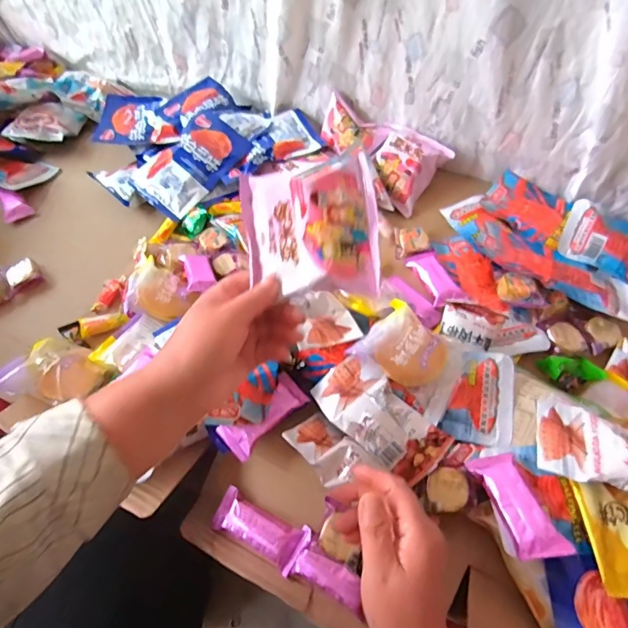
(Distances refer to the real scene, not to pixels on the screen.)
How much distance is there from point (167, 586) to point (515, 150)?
703 millimetres

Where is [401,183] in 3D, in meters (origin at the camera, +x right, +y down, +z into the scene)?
(0.130, -0.193, 0.655)

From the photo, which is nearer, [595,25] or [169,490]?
[169,490]

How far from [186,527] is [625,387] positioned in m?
0.502

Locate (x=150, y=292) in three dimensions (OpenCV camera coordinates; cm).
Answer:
(-20.2, -2.7, 54.7)

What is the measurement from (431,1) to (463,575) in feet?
2.105

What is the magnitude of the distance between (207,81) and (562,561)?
0.850m

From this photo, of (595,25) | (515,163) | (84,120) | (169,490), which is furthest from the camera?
(84,120)

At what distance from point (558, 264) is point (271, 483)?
1.475 feet

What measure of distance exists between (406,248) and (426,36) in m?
0.273

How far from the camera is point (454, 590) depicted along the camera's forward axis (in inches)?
16.25

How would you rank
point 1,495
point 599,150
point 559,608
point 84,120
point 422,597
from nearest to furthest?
1. point 1,495
2. point 422,597
3. point 559,608
4. point 599,150
5. point 84,120

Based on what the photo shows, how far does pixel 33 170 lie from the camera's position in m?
0.751

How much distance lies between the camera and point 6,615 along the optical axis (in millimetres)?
303

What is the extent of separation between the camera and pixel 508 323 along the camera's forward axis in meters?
0.541

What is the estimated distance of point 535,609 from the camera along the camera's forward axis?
0.380m

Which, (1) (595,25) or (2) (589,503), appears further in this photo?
(1) (595,25)

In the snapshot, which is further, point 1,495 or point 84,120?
point 84,120

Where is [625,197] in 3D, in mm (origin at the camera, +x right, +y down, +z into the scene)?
(429, -161, 610)

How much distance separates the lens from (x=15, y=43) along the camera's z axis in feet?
3.121

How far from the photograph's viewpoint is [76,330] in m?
0.569

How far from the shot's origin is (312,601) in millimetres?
428

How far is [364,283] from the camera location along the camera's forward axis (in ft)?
1.228
